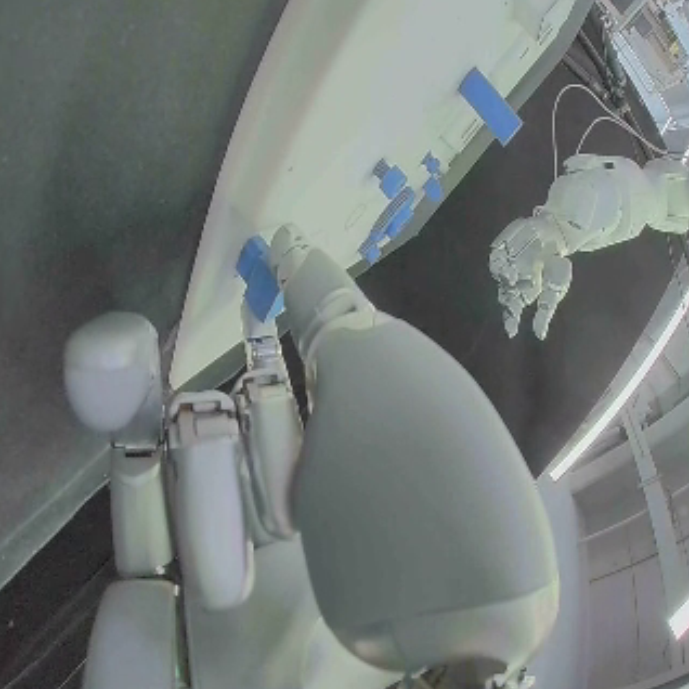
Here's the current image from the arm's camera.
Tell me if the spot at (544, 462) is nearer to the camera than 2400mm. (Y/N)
Y

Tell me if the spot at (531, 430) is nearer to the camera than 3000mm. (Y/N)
Y

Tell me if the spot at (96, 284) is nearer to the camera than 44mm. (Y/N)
N

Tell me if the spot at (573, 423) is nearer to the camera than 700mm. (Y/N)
N

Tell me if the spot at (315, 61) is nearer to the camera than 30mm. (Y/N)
N

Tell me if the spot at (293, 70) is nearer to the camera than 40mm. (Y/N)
N

